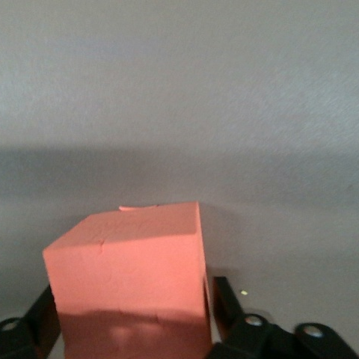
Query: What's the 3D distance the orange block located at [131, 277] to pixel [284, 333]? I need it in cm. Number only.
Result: 6.1
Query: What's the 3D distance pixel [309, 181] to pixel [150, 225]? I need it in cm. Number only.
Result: 9.0
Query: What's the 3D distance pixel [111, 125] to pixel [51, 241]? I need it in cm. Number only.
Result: 7.9
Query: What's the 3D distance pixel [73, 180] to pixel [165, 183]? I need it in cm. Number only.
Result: 5.4
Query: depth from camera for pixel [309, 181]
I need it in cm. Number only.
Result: 15.9
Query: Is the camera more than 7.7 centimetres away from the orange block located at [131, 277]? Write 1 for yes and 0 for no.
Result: 1
